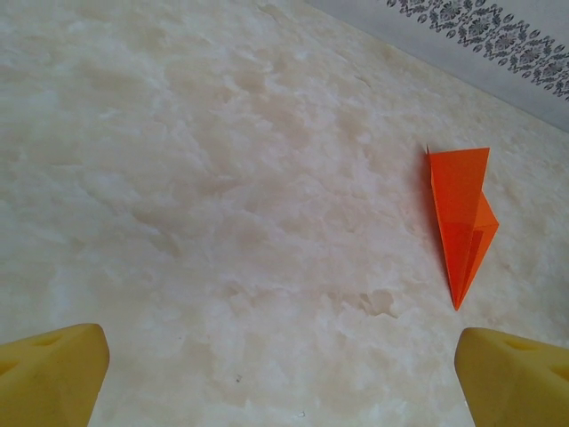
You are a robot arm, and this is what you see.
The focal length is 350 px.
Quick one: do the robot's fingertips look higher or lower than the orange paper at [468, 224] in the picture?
lower

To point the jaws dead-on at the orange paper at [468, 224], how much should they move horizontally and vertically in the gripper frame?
right: 21.3 cm / down: 10.9 cm

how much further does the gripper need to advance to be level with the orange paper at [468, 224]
28.3 cm

